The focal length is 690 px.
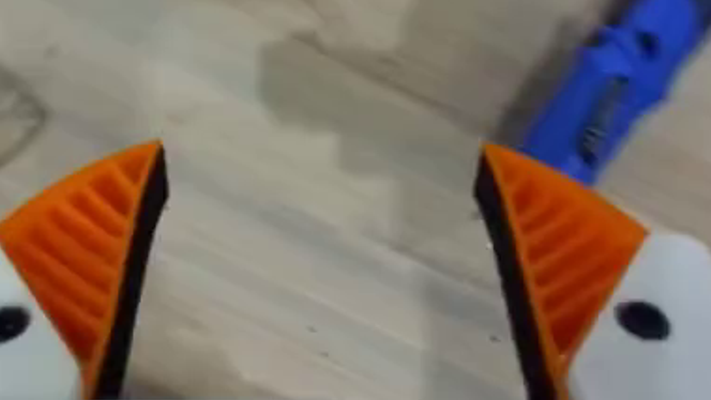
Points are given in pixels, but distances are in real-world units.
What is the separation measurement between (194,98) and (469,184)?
0.17 m

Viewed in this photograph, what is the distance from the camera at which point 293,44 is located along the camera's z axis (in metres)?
0.39

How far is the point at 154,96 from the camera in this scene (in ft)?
1.32

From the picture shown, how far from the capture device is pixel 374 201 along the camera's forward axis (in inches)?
16.80

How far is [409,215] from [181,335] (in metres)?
0.17

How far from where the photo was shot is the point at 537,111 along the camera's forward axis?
15.89 inches

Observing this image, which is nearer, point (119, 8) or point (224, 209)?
point (119, 8)

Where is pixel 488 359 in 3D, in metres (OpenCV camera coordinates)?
(0.087, 0.104, 0.470)

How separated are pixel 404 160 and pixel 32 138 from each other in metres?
0.23

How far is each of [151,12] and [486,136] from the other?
20.9cm

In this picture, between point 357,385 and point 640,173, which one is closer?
point 640,173

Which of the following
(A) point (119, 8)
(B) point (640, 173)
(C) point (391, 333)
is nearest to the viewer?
(A) point (119, 8)

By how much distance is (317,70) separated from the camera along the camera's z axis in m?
0.40

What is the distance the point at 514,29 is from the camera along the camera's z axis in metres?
0.39

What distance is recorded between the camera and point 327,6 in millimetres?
381

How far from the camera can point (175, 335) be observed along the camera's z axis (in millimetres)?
465

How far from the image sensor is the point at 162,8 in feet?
1.25

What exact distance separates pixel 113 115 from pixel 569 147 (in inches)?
10.34

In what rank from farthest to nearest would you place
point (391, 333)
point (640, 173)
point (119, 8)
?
point (391, 333) > point (640, 173) > point (119, 8)

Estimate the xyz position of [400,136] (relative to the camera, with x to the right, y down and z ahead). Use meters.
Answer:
(0.026, -0.038, 0.410)

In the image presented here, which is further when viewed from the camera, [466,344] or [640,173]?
[466,344]

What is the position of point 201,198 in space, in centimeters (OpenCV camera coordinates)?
(-9.7, -0.1, 42.7)

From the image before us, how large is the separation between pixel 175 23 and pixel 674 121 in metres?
0.29
